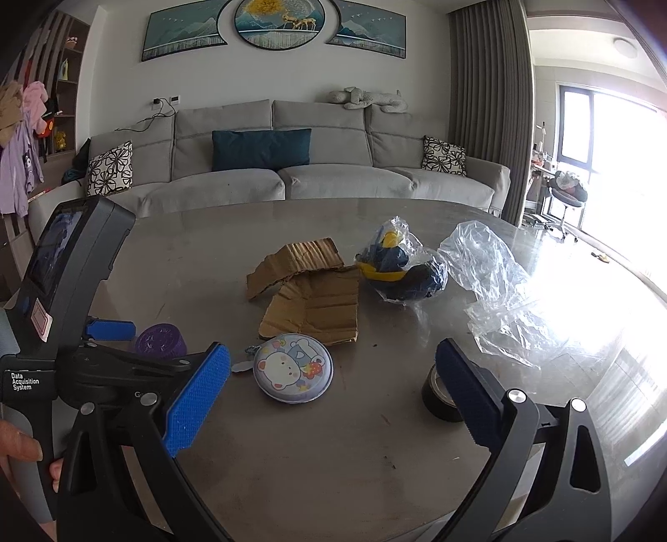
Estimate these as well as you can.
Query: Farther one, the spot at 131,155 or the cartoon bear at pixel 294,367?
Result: the spot at 131,155
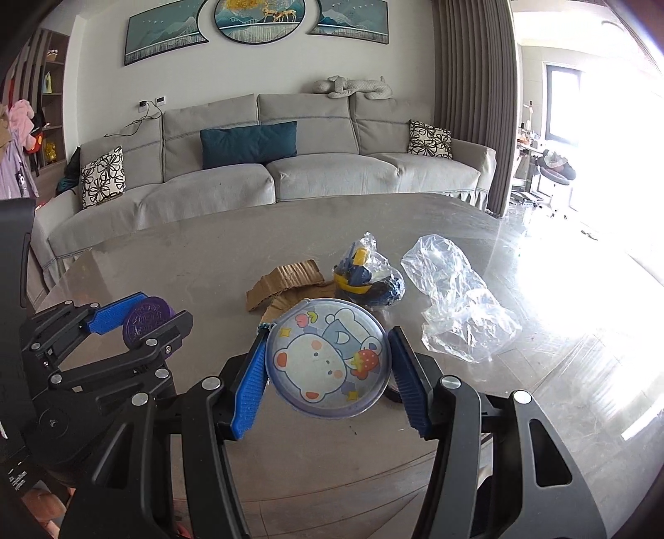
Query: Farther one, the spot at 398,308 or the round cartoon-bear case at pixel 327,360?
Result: the spot at 398,308
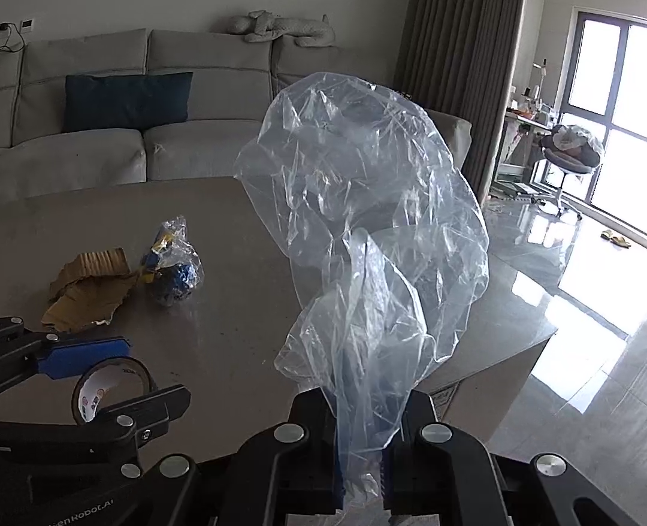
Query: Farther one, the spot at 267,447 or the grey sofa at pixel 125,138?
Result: the grey sofa at pixel 125,138
